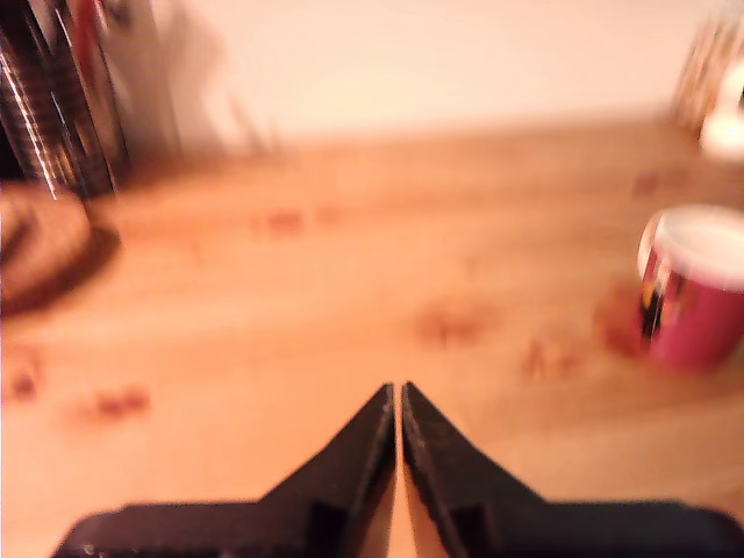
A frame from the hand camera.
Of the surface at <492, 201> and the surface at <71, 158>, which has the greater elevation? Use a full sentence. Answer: The one that's higher is the surface at <71, 158>.
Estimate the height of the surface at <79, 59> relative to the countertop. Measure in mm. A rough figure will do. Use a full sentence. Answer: The surface at <79, 59> is 114 mm above the countertop.
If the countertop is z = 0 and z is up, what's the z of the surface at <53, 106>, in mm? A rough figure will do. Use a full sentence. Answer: The surface at <53, 106> is 89 mm above the countertop.
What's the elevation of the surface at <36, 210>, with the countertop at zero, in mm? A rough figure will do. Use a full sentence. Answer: Measured up from the countertop, the surface at <36, 210> is at 30 mm.
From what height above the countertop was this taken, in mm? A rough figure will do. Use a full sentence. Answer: The camera is 275 mm above the countertop.
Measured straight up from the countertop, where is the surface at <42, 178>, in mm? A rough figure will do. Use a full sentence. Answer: Relative to the countertop, the height of the surface at <42, 178> is 23 mm.
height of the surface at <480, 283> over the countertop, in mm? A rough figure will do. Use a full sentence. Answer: The surface at <480, 283> is 0 mm above the countertop.
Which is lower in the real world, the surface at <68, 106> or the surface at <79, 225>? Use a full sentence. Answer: Of the surface at <68, 106> and the surface at <79, 225>, the surface at <79, 225> is lower.
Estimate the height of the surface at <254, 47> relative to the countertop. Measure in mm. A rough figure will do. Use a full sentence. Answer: Measured up from the countertop, the surface at <254, 47> is at 90 mm.
